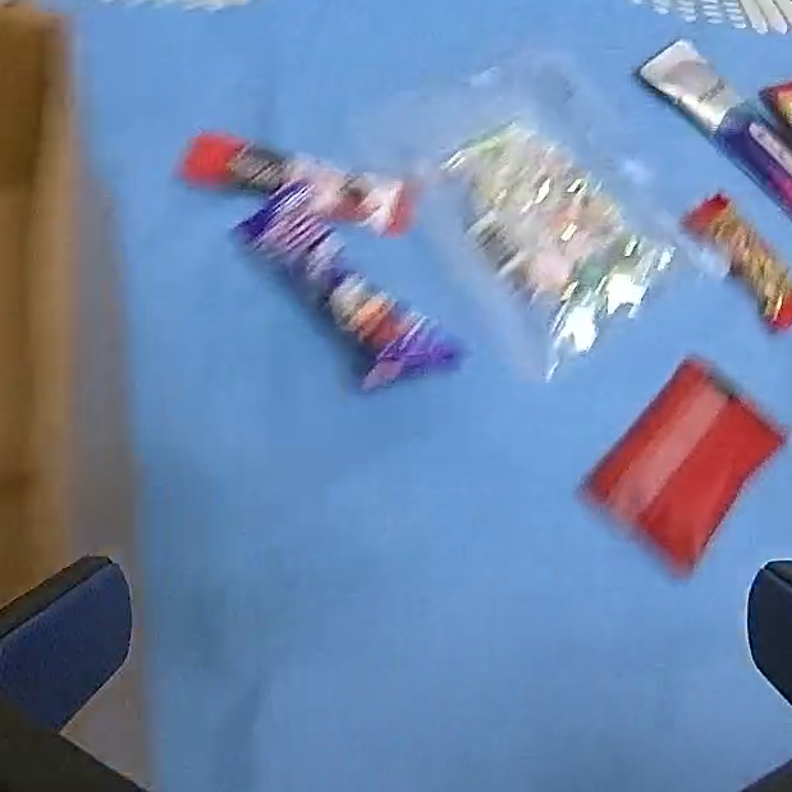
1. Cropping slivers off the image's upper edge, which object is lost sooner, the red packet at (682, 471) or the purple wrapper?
the purple wrapper
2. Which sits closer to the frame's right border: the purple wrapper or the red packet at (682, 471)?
the red packet
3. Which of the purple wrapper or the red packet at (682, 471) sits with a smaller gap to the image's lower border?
the red packet
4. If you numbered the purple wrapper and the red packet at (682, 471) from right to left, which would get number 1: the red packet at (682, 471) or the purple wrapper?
the red packet
